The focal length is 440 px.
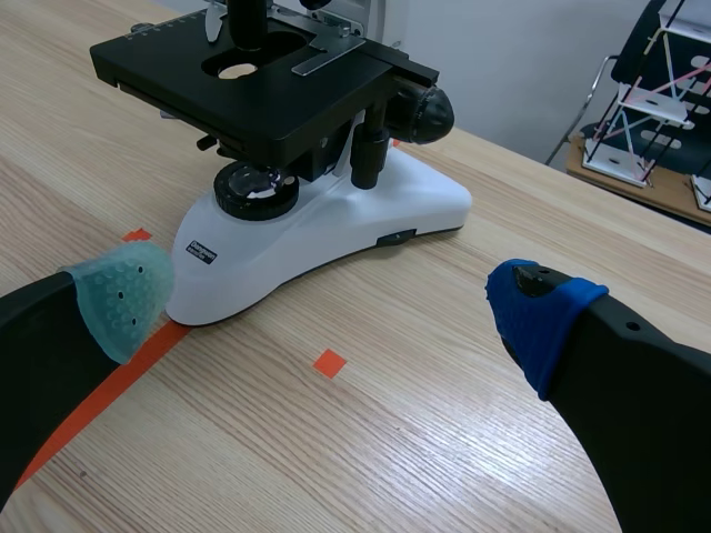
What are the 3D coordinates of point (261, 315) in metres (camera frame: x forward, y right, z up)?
(0.360, -0.084, -0.043)

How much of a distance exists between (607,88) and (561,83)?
13.4 centimetres

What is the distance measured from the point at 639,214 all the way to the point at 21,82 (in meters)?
0.776

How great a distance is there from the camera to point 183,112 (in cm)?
22.9

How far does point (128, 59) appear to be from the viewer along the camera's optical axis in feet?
0.788

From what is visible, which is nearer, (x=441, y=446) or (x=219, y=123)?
(x=219, y=123)

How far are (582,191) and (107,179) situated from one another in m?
0.541

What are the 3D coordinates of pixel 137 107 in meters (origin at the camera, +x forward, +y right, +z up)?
(0.532, -0.279, 0.195)

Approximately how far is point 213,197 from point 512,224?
31.2 centimetres

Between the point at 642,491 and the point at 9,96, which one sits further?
the point at 9,96

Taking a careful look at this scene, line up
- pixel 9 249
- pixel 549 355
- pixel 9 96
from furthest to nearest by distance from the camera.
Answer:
pixel 9 96 > pixel 9 249 > pixel 549 355

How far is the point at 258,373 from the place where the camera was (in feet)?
1.074

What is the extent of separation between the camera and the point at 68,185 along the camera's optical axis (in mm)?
429

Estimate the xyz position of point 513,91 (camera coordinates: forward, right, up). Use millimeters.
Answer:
(1351, 473, 541)

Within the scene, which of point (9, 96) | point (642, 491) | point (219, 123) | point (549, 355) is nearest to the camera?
point (642, 491)

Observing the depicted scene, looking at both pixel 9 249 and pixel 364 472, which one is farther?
pixel 9 249

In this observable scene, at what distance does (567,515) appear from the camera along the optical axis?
0.950 ft

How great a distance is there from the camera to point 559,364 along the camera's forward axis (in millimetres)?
96

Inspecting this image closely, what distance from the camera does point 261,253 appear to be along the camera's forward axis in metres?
0.324

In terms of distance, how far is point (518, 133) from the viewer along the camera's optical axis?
143.5 centimetres

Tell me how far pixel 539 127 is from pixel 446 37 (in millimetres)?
410

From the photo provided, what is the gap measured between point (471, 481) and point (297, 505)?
119mm

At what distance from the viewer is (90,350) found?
0.090 metres
